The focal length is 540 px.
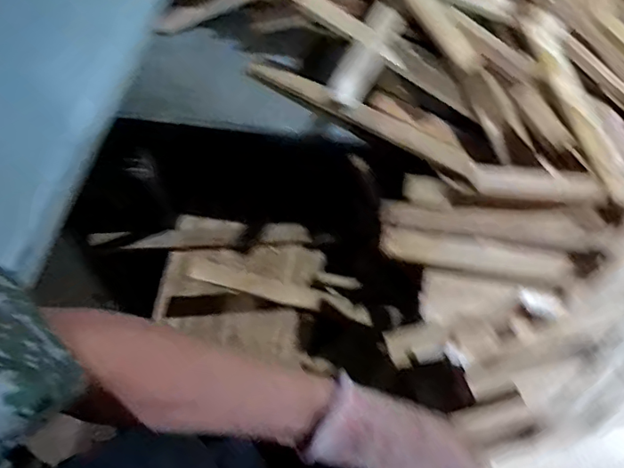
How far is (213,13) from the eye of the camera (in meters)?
1.107

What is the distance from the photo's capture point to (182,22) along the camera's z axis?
107.7 cm

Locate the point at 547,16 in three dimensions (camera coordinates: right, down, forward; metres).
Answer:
(0.417, -0.385, 0.946)

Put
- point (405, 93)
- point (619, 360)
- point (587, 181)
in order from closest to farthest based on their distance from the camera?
point (619, 360), point (587, 181), point (405, 93)

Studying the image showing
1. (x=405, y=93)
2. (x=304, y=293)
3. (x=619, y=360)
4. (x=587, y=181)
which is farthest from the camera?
(x=304, y=293)

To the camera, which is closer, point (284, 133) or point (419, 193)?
point (419, 193)

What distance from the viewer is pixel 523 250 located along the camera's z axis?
782mm

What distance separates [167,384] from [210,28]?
2.961 feet

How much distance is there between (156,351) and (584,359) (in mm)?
405

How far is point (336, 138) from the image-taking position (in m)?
0.977

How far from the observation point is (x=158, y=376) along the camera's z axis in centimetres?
37.7

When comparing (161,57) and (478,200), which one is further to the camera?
(161,57)

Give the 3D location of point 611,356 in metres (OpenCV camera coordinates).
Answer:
(0.282, 0.115, 0.505)

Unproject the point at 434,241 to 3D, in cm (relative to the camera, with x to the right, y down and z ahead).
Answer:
(18.2, 1.1, 79.4)

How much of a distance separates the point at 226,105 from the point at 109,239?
36.9 cm

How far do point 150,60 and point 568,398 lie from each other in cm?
86.9

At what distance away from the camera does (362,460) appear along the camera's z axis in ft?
1.253

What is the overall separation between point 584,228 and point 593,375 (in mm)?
343

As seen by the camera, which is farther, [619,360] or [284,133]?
[284,133]

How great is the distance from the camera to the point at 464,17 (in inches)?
35.17

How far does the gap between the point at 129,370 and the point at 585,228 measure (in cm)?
67.7

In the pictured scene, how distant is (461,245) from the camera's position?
0.794 metres

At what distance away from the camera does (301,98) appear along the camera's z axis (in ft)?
3.083
